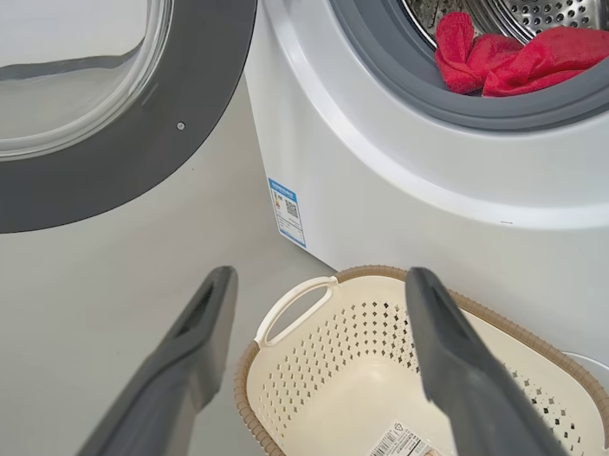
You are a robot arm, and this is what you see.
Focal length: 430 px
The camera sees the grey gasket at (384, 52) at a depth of 405 millimetres.
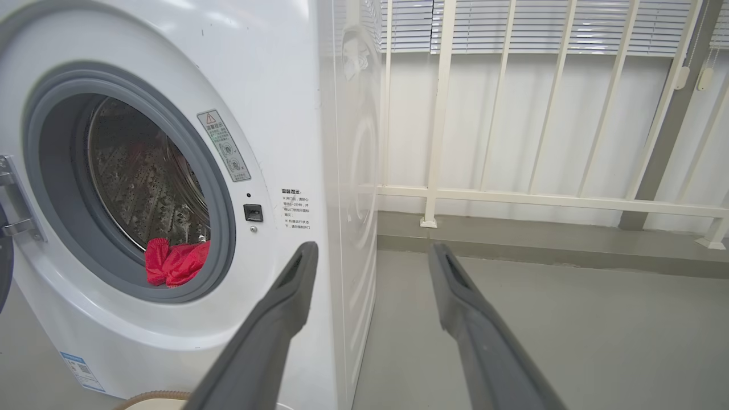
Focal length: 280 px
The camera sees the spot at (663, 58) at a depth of 1008 millimetres.
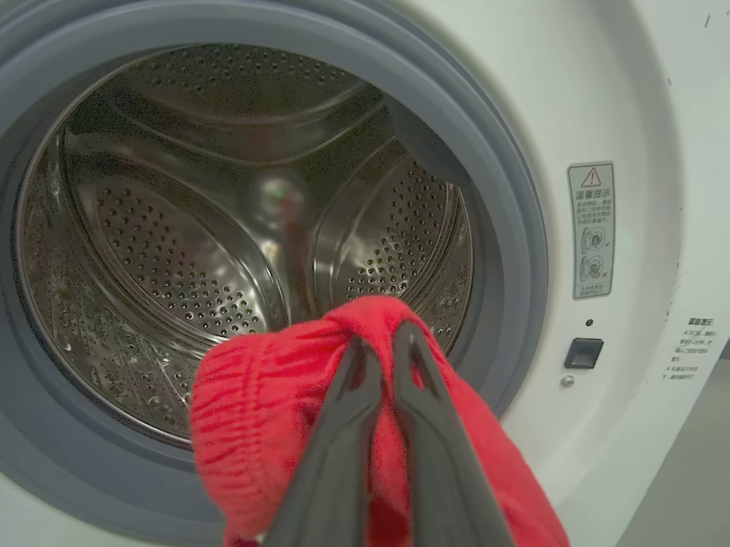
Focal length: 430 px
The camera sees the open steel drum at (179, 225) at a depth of 562 millimetres.
